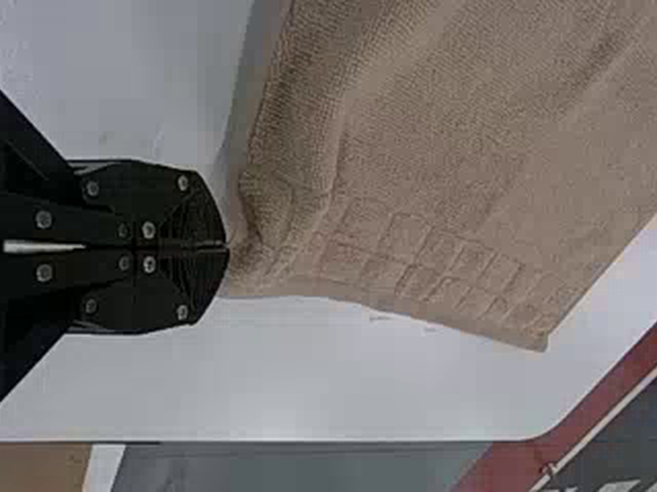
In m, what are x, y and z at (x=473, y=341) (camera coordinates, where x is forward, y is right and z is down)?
(0.358, 0.120, 0.079)

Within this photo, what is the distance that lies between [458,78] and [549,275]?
0.618 ft

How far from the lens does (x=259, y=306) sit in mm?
278

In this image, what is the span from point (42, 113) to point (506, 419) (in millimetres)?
466

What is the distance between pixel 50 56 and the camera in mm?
181

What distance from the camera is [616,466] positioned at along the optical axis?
10.841 ft

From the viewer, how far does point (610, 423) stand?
9.049 feet

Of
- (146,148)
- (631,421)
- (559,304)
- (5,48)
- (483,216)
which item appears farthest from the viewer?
(631,421)

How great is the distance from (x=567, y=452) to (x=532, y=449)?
1.356ft

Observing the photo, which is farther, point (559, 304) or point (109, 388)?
point (559, 304)

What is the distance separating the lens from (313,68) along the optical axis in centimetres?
20.0

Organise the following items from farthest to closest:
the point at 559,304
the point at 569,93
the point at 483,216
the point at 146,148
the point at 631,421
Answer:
the point at 631,421, the point at 559,304, the point at 483,216, the point at 569,93, the point at 146,148

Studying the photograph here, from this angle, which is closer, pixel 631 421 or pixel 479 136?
pixel 479 136

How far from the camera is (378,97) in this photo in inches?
8.63

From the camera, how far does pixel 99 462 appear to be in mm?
1405

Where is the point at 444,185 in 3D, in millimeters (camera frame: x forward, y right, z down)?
(260, 70, -36)

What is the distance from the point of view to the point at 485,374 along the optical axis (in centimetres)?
39.3

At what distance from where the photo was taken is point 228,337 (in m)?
0.286

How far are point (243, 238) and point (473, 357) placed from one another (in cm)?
23.5

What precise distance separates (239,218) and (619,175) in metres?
0.258

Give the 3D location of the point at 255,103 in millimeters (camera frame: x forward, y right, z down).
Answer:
(209, -33, -66)

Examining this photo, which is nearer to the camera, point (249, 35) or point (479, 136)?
point (249, 35)

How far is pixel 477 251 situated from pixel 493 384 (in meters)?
0.176
